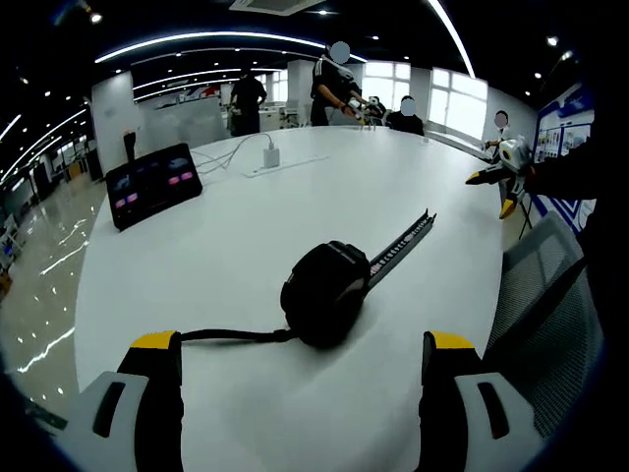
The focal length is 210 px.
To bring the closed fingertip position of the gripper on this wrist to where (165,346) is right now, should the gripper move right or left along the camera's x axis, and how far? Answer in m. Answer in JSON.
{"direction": "left", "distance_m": 0.069}

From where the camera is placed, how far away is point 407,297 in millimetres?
239

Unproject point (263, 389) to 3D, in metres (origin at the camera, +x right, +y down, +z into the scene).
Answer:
(-0.039, 0.131, 0.144)

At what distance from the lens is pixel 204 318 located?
0.653ft

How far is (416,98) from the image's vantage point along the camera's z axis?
384.8 centimetres

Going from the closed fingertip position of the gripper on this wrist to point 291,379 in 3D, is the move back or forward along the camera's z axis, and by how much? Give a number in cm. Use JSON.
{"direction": "forward", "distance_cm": 3.9}

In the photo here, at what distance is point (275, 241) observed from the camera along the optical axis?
0.314 metres

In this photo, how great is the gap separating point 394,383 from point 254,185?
471 mm

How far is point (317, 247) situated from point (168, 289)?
0.209m

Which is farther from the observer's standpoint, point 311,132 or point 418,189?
point 311,132

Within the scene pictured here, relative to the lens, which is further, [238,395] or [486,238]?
[486,238]

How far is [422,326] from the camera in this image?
0.667ft

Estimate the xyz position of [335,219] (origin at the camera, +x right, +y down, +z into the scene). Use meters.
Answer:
(0.049, -0.036, 0.365)

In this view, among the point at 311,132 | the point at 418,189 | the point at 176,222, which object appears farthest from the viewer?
the point at 311,132

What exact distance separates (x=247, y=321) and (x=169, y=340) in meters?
0.135

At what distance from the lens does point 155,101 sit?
3619mm

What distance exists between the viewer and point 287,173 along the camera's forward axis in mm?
541

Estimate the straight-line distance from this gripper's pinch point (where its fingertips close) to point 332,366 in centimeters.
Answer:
8.1

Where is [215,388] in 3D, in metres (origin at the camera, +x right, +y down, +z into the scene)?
(-0.083, 0.134, 0.137)

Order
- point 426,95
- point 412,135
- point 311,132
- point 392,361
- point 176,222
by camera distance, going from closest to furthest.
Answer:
1. point 392,361
2. point 176,222
3. point 311,132
4. point 412,135
5. point 426,95

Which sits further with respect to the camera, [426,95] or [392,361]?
[426,95]

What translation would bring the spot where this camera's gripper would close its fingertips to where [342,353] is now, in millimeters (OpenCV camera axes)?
(30, 52, 63)

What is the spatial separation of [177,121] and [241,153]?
52.4 cm

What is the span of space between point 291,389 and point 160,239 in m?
0.323

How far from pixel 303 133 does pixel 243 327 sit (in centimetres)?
112.5

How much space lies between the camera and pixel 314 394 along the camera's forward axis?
14.4 centimetres

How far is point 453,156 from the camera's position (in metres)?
1.020
